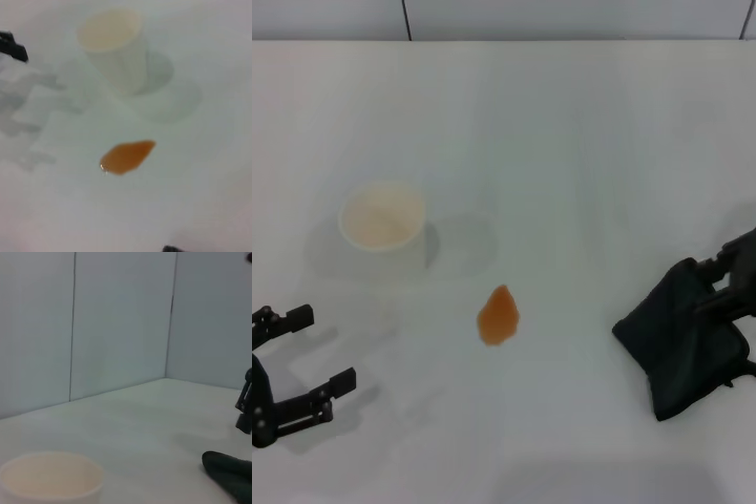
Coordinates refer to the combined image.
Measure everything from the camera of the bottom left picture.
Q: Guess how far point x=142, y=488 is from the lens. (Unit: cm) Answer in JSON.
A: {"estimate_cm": 43.1}
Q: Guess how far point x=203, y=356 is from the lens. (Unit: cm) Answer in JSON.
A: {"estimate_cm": 101.9}
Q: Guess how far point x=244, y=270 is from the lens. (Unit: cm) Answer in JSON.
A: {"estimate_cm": 93.2}
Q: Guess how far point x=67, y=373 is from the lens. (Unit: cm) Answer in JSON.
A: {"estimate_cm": 74.7}
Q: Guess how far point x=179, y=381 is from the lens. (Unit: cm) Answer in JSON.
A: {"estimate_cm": 104.8}
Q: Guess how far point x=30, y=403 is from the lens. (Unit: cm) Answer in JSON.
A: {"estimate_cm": 68.1}
